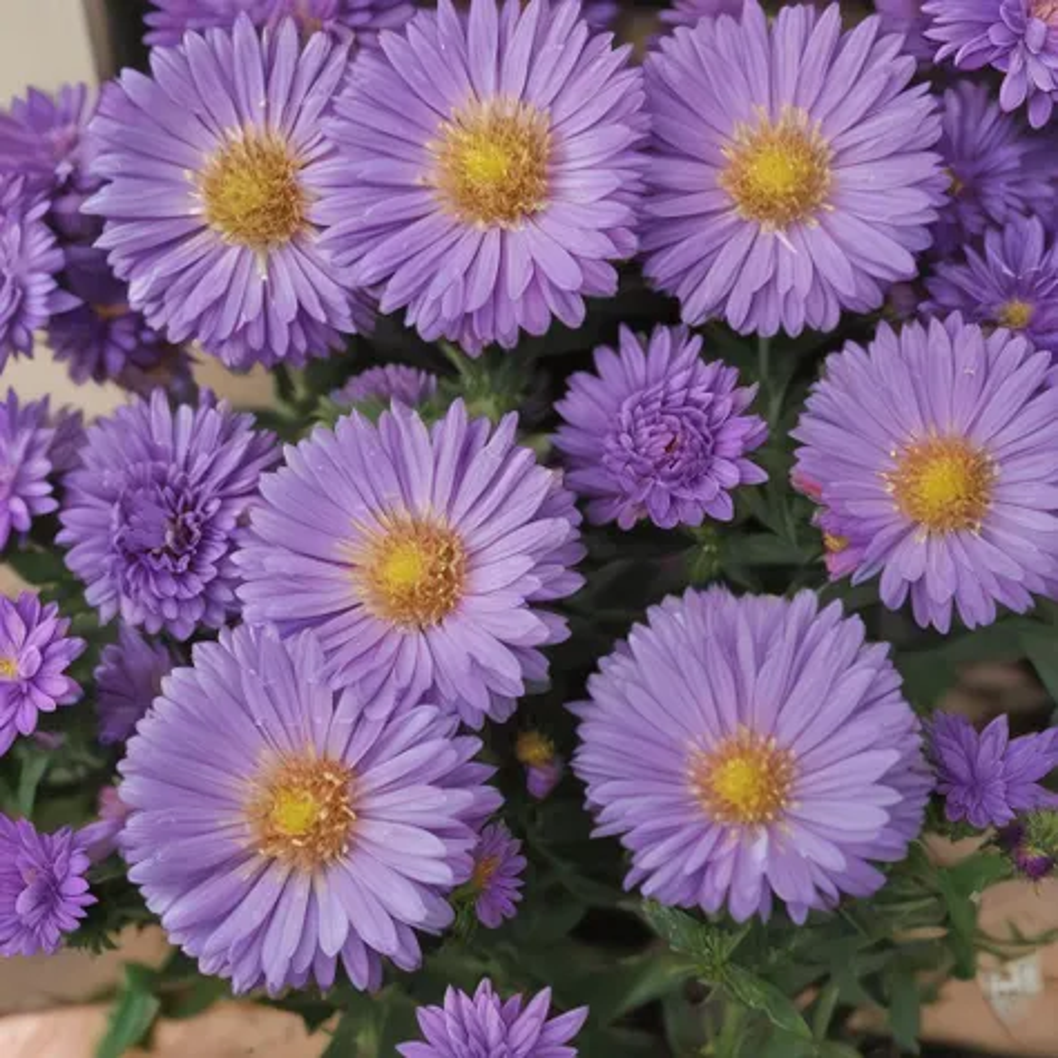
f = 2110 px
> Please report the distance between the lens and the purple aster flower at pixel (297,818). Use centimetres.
Depth: 20.3cm.
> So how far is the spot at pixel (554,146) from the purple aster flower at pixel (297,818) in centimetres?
Straight line: 7.3cm.
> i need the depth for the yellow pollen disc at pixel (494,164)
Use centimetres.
Estimated at 21.6cm.
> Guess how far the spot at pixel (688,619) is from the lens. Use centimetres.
Its depth is about 20.5cm.
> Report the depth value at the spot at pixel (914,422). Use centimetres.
About 21.7cm.
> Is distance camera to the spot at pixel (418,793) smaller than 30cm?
yes
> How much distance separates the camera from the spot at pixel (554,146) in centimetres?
It's roughly 21.8cm from the lens.
